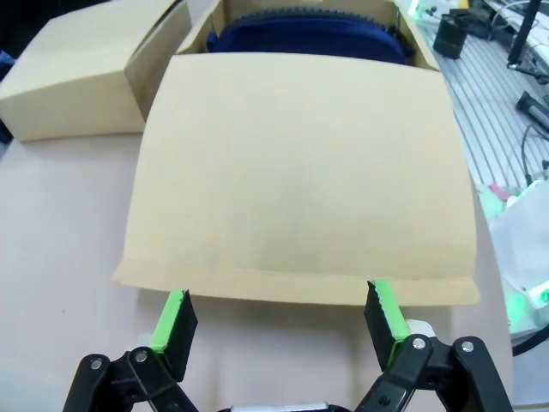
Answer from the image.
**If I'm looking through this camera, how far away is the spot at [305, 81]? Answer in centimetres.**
22.7

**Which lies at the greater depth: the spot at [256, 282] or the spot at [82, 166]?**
spot at [82, 166]

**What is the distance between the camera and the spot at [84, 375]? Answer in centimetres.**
7.6

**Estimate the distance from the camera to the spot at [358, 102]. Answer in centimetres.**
21.8

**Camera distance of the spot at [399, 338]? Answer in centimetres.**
9.4

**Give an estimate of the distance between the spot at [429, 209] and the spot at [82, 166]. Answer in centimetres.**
33.3

